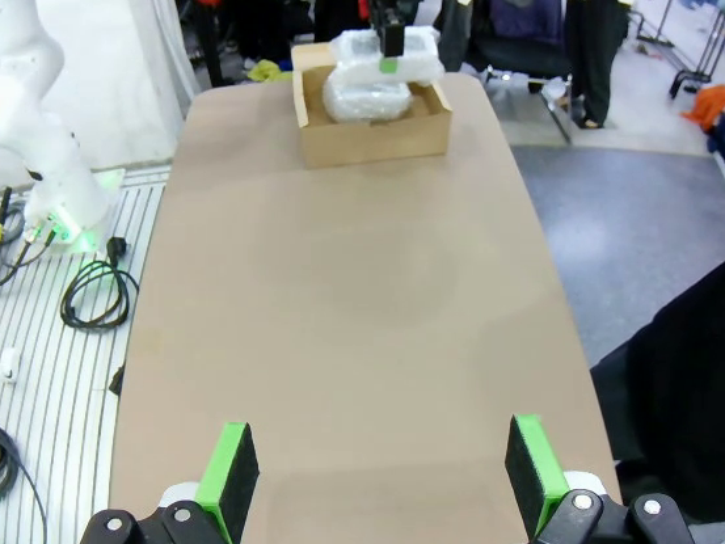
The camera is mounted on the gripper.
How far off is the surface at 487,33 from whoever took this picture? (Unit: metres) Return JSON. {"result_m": 2.10}
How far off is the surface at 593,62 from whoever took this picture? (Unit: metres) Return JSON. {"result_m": 2.01}
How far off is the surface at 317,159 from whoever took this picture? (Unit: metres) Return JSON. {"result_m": 0.76}
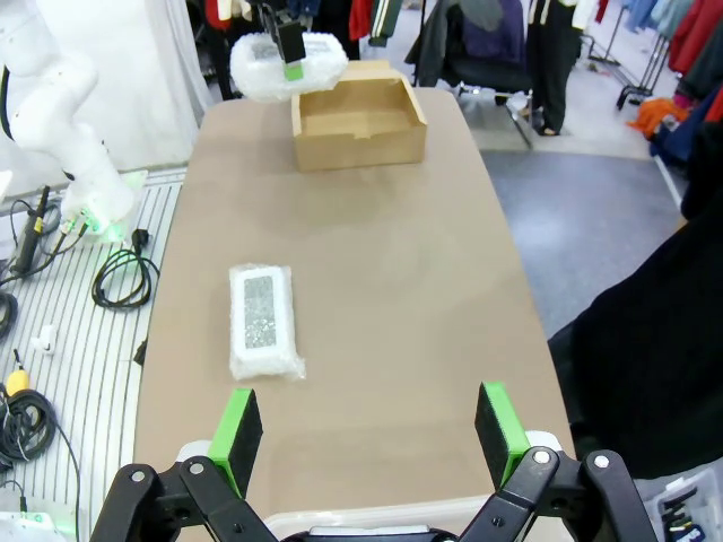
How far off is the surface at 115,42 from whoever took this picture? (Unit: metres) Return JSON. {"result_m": 1.37}
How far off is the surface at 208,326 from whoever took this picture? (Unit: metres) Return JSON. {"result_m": 0.58}
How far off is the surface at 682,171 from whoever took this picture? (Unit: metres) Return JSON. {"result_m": 2.30}
